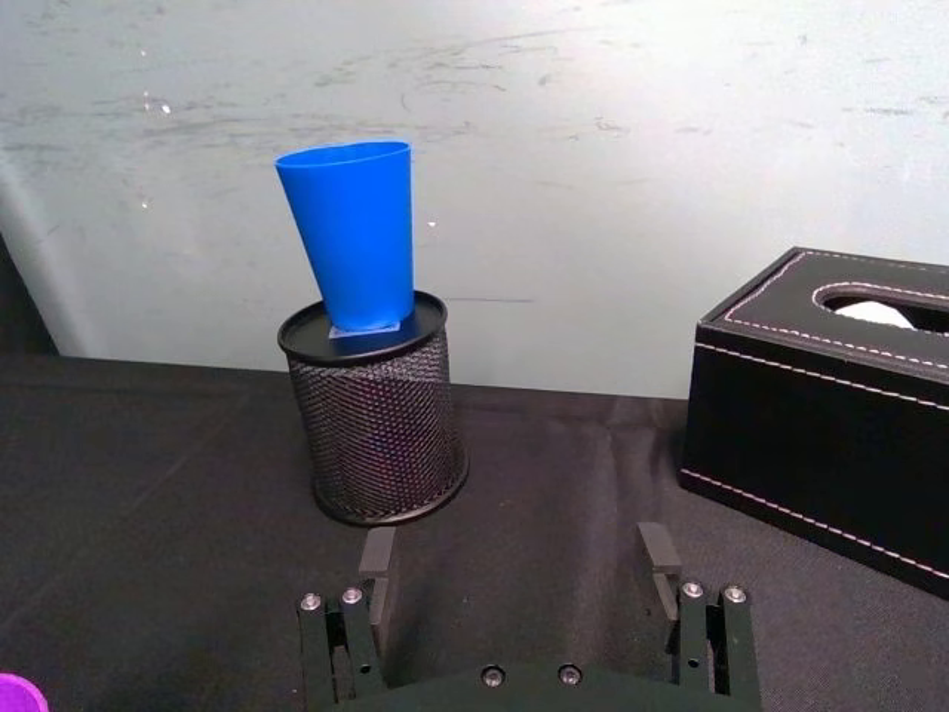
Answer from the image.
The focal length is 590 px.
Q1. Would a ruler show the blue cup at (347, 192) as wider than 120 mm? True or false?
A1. False.

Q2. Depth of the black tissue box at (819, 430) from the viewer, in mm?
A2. 242 mm.

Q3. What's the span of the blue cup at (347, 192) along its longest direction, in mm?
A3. 94 mm.

